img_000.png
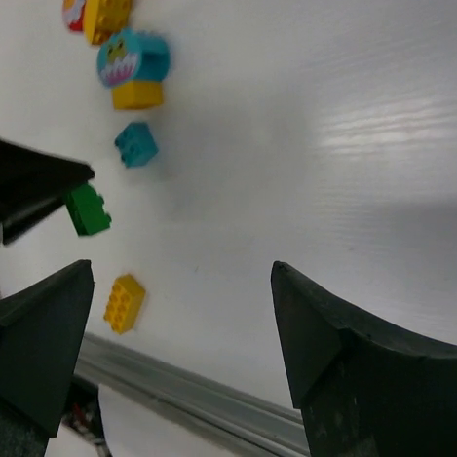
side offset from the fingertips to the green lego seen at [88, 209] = Left: 81 mm.
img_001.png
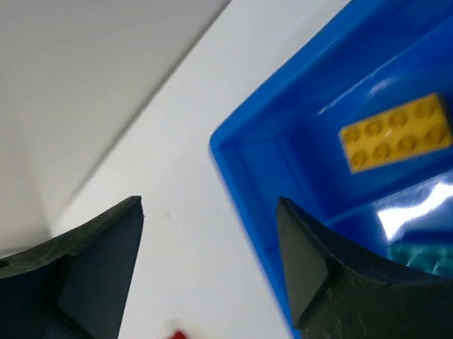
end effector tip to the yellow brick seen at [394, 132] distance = 140 mm.
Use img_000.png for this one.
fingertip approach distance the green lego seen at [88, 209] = 122 mm.
